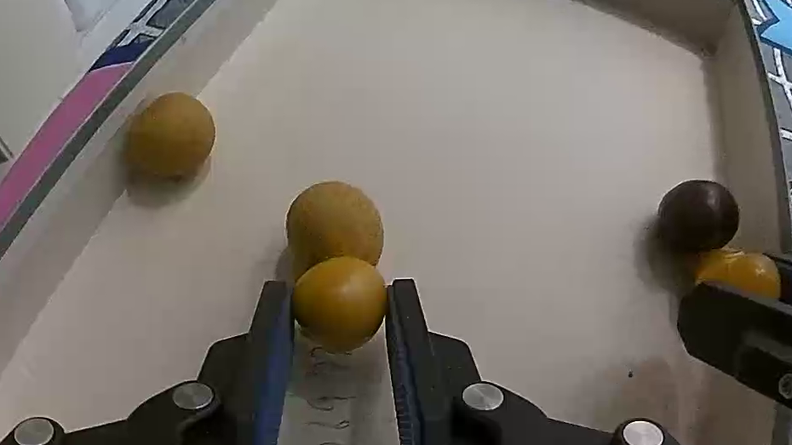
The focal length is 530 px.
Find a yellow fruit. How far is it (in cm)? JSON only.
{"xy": [342, 295], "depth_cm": 11.1}
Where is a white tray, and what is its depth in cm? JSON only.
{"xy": [513, 77], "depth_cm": 19.5}
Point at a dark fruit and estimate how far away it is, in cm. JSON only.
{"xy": [697, 215], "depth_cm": 13.2}
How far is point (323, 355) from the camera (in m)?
0.133
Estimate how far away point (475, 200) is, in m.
0.162
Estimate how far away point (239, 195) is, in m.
0.162
